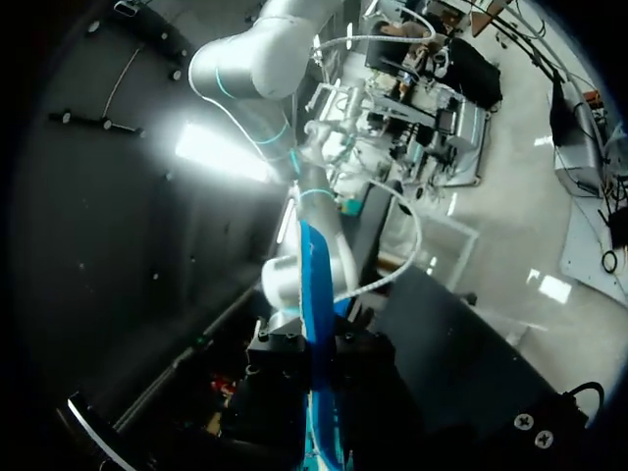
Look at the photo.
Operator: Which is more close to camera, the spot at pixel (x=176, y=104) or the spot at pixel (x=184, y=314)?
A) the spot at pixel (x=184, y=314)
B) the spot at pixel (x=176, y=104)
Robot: B
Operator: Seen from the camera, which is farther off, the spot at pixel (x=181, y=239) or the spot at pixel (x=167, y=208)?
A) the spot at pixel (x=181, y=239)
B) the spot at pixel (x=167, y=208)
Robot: A
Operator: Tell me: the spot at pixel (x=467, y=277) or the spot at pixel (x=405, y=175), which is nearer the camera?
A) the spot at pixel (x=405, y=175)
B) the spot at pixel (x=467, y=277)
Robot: B
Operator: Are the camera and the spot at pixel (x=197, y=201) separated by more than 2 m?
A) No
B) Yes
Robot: B
